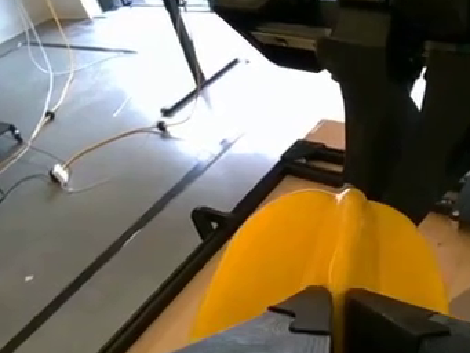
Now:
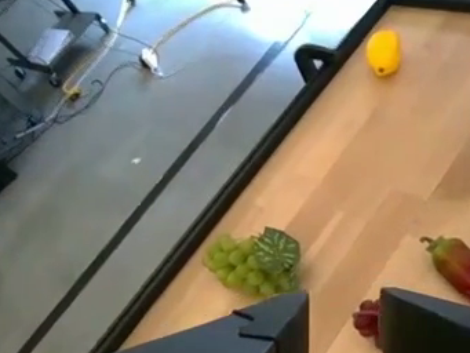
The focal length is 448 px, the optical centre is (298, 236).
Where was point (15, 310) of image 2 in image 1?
out of view
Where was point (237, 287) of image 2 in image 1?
out of view
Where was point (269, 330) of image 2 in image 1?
on the gripper
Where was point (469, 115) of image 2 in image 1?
hidden
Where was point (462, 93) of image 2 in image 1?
hidden
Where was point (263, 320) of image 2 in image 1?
on the gripper
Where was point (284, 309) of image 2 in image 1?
on the gripper
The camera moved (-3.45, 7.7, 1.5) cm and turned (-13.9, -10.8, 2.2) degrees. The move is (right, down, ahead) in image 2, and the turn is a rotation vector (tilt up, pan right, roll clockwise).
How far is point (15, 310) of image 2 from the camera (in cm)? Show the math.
In image 1: out of view, so can't triangulate
Estimated depth ≈ 179.8 cm
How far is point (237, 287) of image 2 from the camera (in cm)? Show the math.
In image 1: out of view, so can't triangulate
Estimated depth ≈ 50.6 cm
